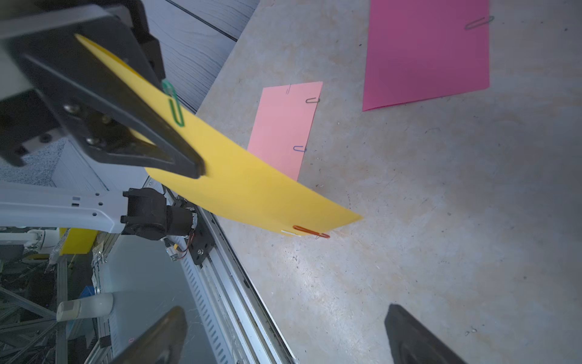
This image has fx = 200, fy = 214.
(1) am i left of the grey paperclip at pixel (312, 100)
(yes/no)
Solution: yes
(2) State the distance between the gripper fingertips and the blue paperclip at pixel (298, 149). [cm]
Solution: 30.1 centimeters in a straight line.
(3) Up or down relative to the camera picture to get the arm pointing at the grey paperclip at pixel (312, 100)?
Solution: The gripper should go up.
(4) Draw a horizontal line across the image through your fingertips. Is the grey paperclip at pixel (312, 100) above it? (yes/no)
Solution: Yes.
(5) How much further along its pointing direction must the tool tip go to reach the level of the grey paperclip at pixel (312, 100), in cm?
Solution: The grey paperclip at pixel (312, 100): 34.0 centimeters.
